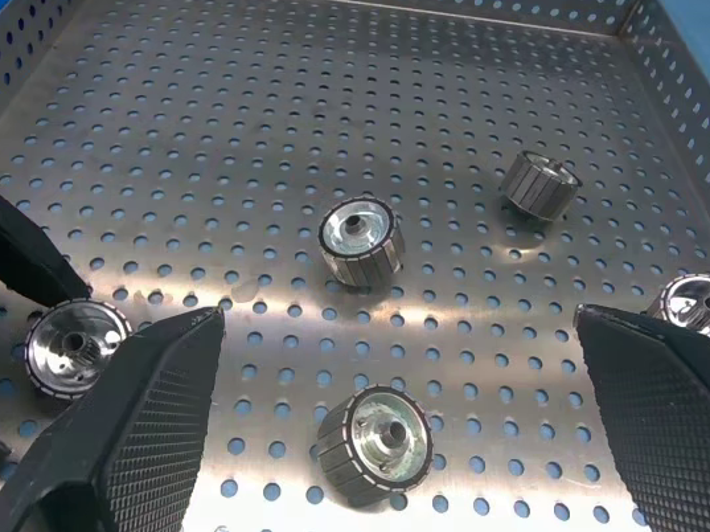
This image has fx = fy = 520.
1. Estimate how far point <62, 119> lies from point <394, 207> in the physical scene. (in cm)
20.7 cm
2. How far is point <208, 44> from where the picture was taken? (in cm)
37.6 cm
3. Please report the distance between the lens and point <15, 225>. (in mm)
195 mm
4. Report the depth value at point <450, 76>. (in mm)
397 mm
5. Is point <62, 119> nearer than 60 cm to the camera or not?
yes
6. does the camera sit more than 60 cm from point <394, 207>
no
